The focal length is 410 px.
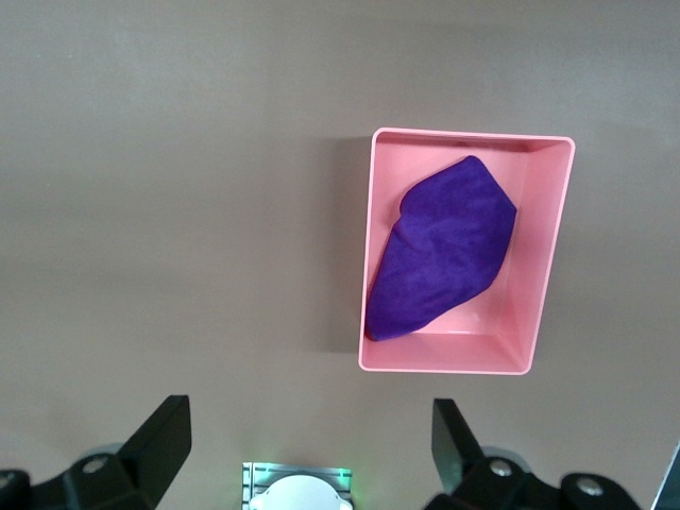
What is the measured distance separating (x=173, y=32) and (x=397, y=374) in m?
0.599

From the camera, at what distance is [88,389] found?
26.98 inches

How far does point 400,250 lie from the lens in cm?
60.4

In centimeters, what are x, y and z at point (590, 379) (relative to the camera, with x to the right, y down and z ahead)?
(42.0, 20.9, 69.1)

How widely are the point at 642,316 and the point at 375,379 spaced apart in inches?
17.45

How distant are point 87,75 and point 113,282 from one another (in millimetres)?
294

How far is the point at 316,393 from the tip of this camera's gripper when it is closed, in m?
0.557

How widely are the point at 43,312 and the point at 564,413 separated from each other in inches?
34.76

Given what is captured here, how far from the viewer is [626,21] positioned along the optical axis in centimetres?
53.3

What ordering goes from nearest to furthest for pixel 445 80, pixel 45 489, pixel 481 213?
pixel 45 489 < pixel 445 80 < pixel 481 213

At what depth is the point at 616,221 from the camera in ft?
2.006

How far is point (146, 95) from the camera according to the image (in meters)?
0.551

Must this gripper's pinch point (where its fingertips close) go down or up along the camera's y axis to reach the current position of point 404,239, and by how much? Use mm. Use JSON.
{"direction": "up", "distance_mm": 85}

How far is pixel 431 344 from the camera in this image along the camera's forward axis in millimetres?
630

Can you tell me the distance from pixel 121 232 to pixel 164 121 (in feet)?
0.578

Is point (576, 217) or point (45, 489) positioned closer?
point (45, 489)

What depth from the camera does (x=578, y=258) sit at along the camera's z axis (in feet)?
2.060

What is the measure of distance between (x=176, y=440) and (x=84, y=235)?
1.903ft

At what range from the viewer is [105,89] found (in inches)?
21.62

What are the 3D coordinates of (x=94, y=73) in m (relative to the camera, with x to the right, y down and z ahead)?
(-0.332, -0.244, 0.543)

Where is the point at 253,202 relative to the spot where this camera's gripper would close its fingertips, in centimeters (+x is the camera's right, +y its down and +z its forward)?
(-11.8, -13.8, 43.2)

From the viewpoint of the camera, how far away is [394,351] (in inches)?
23.94

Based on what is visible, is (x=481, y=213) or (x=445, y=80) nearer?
(x=445, y=80)

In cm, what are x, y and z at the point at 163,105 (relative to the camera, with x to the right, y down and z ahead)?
(-24.4, -20.5, 55.6)

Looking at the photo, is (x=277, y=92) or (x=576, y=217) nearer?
(x=277, y=92)

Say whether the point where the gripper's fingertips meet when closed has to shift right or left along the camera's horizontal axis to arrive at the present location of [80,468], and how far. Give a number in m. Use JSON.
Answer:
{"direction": "left", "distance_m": 0.055}

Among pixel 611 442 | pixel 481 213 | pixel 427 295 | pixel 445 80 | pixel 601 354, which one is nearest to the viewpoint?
pixel 445 80
